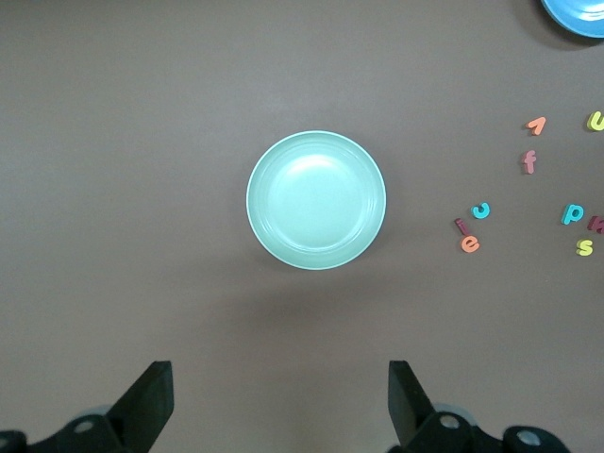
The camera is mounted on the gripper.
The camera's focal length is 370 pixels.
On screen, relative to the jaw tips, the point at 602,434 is lower.
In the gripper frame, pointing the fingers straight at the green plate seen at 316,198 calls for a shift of 2.7 centimetres right and 7.6 centimetres up.
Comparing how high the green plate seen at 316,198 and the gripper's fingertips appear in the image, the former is higher.
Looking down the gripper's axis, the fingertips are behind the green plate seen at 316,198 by 37.8 centimetres.
